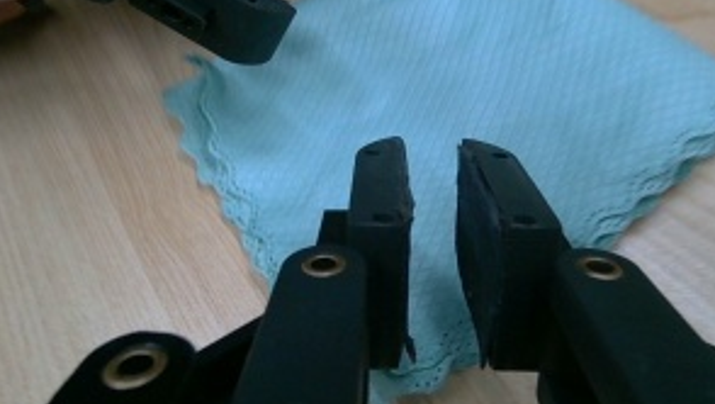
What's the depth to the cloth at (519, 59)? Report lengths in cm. 15.4 cm
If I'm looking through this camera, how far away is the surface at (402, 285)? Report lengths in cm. 7.5 cm
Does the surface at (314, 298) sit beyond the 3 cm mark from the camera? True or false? true
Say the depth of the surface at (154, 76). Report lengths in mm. 190 mm
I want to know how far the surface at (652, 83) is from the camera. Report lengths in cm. 13.7 cm
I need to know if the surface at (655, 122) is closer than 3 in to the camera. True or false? false
